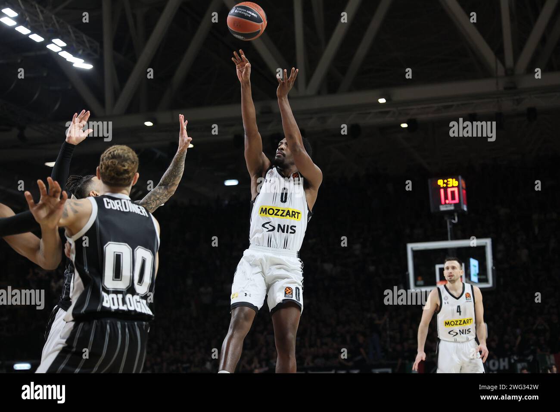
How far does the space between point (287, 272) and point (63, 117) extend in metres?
15.3

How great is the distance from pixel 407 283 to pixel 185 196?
14694 mm

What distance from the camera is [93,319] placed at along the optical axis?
398cm

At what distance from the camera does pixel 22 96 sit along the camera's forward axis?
15984 millimetres

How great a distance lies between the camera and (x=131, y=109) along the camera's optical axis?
22.2 meters

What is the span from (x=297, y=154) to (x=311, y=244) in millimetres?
13372

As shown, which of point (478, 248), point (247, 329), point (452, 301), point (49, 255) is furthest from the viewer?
point (478, 248)

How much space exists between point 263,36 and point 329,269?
6831mm

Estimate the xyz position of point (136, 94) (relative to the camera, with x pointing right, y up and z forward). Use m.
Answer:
(-4.36, 3.40, 20.75)

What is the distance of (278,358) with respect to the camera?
5.80 metres

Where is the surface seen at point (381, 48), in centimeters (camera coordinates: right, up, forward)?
(315, 488, 2112)

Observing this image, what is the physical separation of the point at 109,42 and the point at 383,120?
20.9 feet

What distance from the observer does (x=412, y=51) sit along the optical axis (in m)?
21.1

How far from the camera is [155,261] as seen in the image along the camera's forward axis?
13.9ft

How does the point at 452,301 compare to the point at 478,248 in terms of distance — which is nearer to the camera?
the point at 452,301

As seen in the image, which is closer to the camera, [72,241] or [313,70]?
[72,241]

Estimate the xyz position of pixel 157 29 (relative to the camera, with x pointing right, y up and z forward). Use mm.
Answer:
(-2661, 3829, 14828)

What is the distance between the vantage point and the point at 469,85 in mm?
14250

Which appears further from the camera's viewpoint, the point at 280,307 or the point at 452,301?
the point at 452,301

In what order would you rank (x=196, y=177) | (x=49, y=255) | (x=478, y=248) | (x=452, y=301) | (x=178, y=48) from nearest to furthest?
(x=49, y=255) → (x=452, y=301) → (x=478, y=248) → (x=178, y=48) → (x=196, y=177)

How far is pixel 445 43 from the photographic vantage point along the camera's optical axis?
20.8 metres

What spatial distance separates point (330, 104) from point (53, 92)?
7.25 metres

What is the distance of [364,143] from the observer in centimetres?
2561
